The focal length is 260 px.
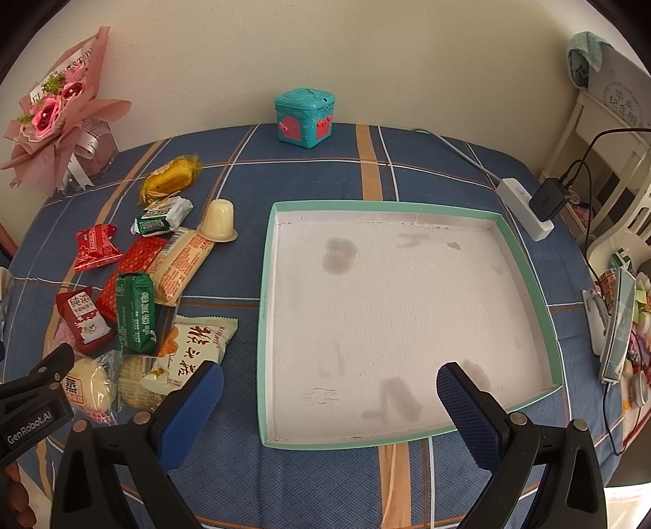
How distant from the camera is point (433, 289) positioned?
0.25 meters

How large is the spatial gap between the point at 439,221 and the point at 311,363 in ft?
0.74

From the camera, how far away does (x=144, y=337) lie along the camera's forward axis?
18.8cm

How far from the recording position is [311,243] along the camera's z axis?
0.898 feet

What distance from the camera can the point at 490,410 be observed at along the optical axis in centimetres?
6.2

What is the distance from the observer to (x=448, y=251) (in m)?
0.28

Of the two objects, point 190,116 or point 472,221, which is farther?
point 190,116

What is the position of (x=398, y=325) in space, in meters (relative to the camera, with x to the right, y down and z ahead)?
(0.067, 0.055, 0.225)

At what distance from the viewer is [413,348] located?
0.21 metres

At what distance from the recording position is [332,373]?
199mm

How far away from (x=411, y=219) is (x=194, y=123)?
0.48 meters

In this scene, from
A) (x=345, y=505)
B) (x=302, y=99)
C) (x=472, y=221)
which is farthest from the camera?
(x=302, y=99)

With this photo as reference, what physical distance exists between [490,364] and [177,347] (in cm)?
28.9

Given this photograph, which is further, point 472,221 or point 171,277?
point 472,221

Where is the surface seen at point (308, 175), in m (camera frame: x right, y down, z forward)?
(-0.023, -0.123, 0.342)

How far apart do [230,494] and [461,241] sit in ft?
1.18

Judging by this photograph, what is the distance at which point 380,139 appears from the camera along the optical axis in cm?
42.0
